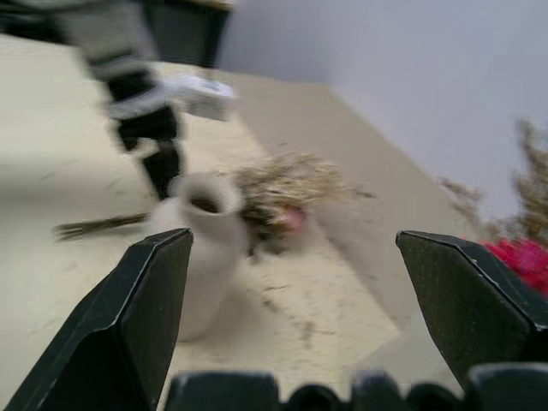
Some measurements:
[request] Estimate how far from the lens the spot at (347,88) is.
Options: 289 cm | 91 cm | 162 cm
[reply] 91 cm
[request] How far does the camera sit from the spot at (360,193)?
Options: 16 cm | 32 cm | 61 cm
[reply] 61 cm
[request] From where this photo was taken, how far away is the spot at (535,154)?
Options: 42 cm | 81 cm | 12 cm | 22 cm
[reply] 22 cm
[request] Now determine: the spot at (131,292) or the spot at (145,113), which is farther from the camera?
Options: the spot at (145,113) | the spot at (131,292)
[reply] the spot at (145,113)
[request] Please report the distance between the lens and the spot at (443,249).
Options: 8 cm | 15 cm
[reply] 8 cm
